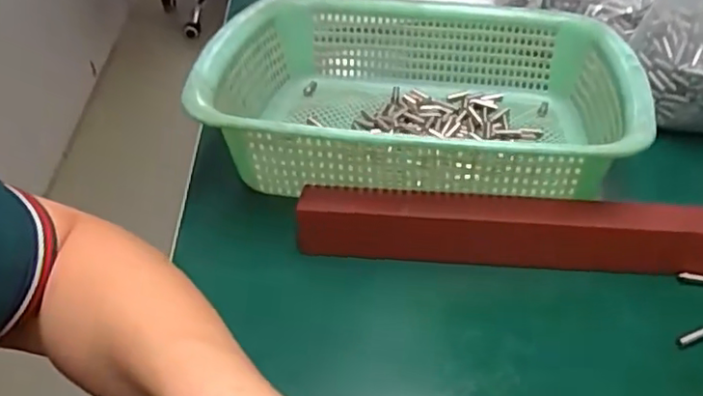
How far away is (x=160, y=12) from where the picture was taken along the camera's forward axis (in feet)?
8.409

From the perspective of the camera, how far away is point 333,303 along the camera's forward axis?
1.286ft

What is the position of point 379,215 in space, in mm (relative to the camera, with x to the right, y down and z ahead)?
(18, 11, 366)

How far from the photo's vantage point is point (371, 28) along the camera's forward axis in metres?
0.534

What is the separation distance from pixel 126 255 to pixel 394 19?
0.309 m

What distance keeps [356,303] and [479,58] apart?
10.37 inches

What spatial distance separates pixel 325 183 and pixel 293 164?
2.3 centimetres

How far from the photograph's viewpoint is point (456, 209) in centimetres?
37.0

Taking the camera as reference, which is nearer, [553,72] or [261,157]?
[261,157]

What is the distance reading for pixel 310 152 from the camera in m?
0.377

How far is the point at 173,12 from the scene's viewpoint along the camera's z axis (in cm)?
257.4

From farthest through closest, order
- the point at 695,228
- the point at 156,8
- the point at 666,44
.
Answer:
the point at 156,8 → the point at 666,44 → the point at 695,228

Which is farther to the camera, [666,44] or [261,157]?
[666,44]

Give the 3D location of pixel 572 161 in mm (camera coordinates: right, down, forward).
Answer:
(133, -22, 351)

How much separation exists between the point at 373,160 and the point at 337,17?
0.671 ft

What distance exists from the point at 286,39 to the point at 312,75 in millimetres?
37

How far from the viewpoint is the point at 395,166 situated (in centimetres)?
37.3

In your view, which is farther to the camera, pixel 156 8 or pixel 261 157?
pixel 156 8

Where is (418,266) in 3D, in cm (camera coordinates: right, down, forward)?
(4.3, 4.4, 38.4)

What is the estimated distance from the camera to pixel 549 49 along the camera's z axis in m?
0.509

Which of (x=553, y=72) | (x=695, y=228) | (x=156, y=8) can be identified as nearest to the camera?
(x=695, y=228)

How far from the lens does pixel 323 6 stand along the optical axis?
0.532 meters

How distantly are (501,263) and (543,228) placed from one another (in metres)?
0.039
